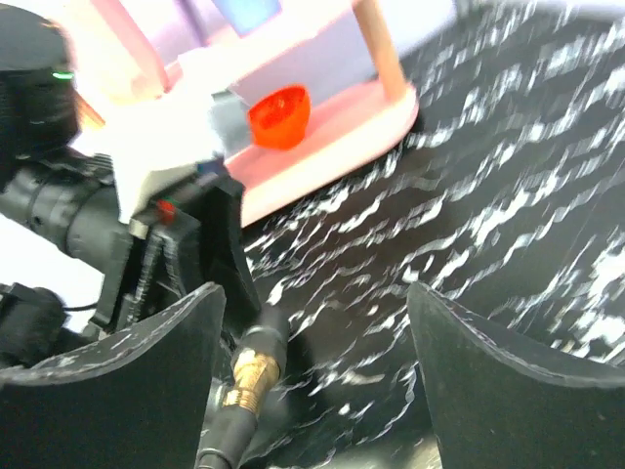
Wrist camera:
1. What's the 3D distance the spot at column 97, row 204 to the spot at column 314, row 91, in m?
about 0.550 m
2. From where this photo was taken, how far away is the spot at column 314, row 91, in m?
about 0.688 m
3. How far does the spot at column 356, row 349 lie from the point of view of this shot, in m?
about 0.337 m
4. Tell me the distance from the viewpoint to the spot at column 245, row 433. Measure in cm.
about 18.5 cm
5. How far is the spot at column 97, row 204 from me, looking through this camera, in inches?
about 8.3 in
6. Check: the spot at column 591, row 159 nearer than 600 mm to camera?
yes
